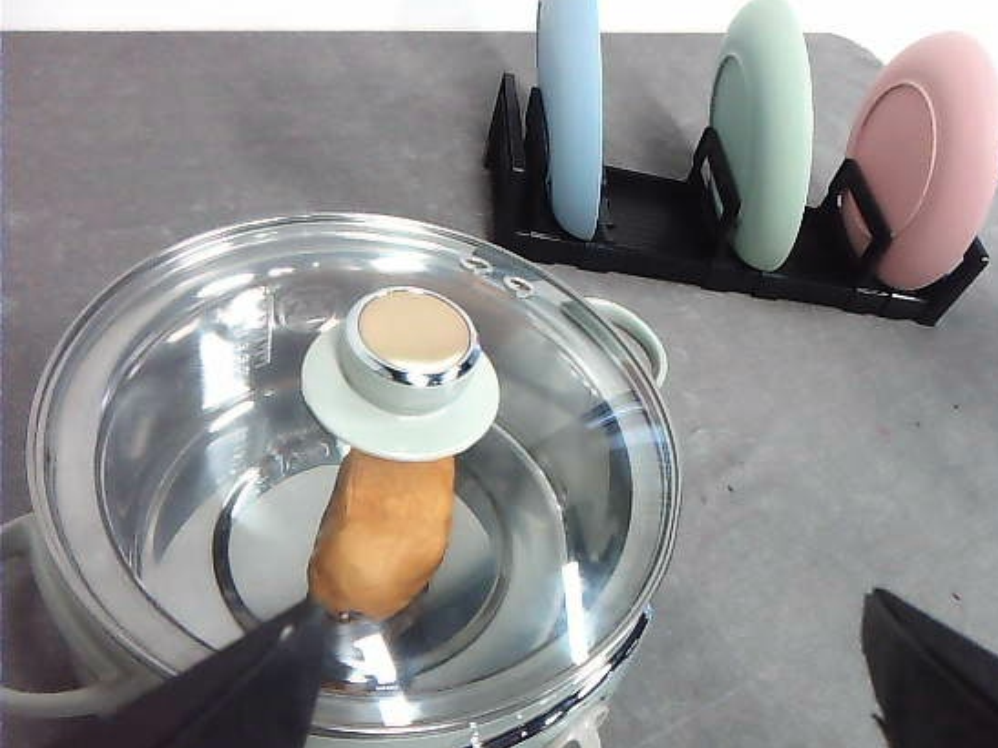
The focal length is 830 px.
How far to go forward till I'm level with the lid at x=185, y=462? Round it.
The along-axis distance from the fingertips to the lid at x=185, y=462 works out to 24 centimeters.
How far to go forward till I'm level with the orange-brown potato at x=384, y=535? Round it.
The along-axis distance from the fingertips to the orange-brown potato at x=384, y=535 works out to 20 centimeters.
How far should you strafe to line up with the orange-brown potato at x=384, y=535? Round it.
The lateral move that lines the hand up with the orange-brown potato at x=384, y=535 is 9 centimeters left.
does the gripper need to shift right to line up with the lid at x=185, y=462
No
